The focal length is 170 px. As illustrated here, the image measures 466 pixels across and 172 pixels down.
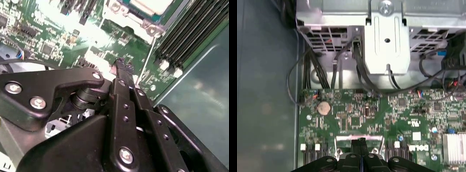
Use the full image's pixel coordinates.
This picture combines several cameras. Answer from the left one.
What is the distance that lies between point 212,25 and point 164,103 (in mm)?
109

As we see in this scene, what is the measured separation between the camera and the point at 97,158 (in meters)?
0.064

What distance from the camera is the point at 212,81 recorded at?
20.5 centimetres

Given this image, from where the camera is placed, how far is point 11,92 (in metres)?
0.066

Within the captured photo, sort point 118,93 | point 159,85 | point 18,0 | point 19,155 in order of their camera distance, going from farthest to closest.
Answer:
point 159,85
point 18,0
point 118,93
point 19,155

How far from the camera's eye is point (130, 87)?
13.3 cm

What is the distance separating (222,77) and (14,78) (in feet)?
0.684

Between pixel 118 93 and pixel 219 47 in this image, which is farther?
pixel 219 47

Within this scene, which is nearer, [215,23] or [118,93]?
[118,93]

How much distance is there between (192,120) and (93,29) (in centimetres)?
18.5

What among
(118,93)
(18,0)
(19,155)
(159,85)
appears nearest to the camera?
(19,155)

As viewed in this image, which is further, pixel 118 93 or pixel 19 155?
pixel 118 93

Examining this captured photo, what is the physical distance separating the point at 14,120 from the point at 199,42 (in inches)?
7.97

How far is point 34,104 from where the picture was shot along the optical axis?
67 millimetres

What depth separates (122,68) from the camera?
6.05 inches

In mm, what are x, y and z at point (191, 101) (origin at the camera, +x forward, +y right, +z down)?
(228, 99, 20)

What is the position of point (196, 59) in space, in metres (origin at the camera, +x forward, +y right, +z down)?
(0.212, 0.099, -0.032)

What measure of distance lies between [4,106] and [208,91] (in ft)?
0.720

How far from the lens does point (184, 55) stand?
0.208 meters

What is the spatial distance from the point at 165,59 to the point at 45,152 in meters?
0.177

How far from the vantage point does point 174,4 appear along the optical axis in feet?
0.586

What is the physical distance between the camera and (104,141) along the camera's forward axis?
0.073 metres

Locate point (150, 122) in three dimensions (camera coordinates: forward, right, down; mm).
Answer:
(93, 19, 19)
